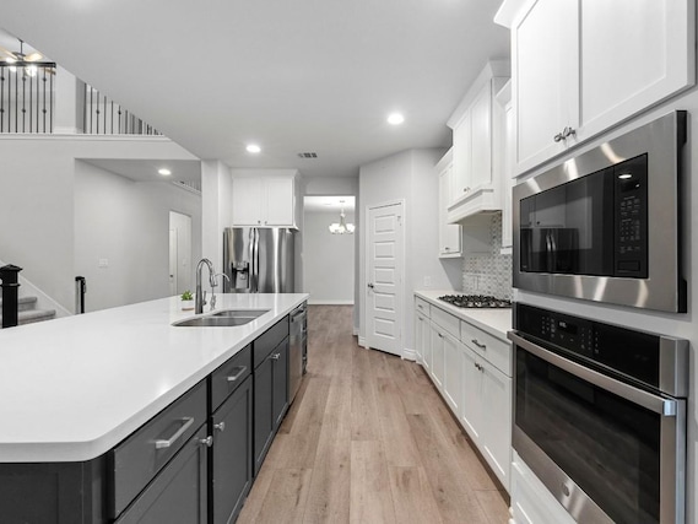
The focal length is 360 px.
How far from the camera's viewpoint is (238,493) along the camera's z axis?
5.37 ft

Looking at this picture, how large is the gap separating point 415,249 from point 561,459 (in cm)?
355

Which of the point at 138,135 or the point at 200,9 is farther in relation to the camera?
the point at 138,135

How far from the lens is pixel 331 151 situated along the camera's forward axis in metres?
4.85

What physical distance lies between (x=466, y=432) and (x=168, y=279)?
22.8 feet

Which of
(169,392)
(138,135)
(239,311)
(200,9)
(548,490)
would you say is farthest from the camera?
(138,135)

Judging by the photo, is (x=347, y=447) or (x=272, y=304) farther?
(x=272, y=304)

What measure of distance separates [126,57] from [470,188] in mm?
2770

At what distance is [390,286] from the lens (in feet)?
16.2

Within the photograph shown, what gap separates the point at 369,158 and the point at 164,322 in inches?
151

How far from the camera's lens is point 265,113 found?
3.64m

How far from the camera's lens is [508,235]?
233 cm

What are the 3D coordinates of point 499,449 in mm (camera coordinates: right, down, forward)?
(787, 976, 1870)

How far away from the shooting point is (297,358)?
3.32m

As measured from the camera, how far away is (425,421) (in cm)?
280

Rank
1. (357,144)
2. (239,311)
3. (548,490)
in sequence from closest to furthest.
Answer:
1. (548,490)
2. (239,311)
3. (357,144)

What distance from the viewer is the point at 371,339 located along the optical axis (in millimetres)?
5239

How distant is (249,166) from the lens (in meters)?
5.62

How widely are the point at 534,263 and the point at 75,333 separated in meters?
2.00

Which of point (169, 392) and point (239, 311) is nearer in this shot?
point (169, 392)

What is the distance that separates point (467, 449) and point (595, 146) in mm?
2072

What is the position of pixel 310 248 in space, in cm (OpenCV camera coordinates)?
(-109, -39, 1060)

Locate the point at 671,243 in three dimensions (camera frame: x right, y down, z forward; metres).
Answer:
(0.67, -0.04, 0.73)
